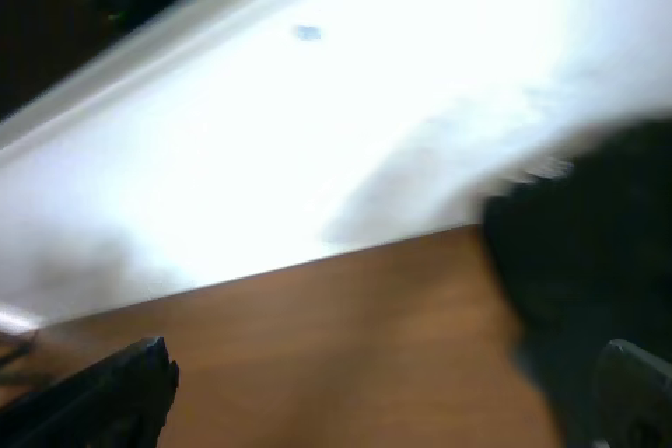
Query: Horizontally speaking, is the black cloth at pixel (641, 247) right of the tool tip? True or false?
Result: True
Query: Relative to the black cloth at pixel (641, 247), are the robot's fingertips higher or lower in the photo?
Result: The robot's fingertips are lower in the photo.
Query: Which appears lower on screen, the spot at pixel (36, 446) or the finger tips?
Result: The spot at pixel (36, 446) is lower in the photo.
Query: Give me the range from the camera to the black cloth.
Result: Somewhere near 14 inches.
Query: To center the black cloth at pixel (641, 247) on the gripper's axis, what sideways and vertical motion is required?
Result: Move 8 inches right and 4 inches down.
